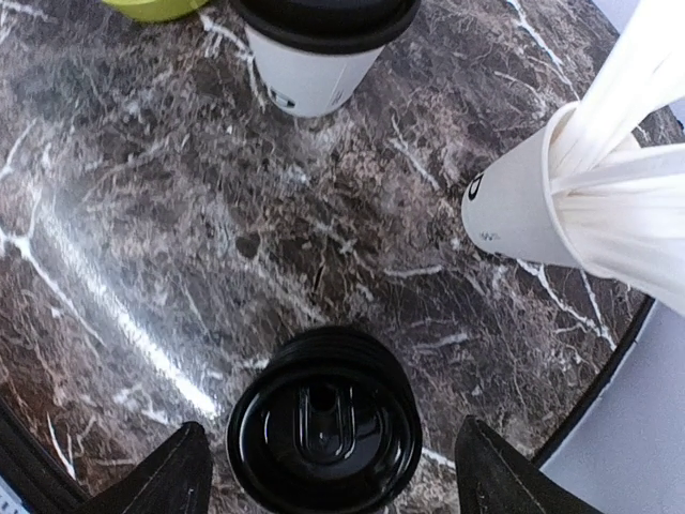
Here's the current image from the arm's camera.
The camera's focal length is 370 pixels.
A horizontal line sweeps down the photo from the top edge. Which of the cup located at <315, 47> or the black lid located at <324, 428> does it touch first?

the cup

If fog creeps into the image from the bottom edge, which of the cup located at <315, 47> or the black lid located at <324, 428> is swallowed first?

the black lid

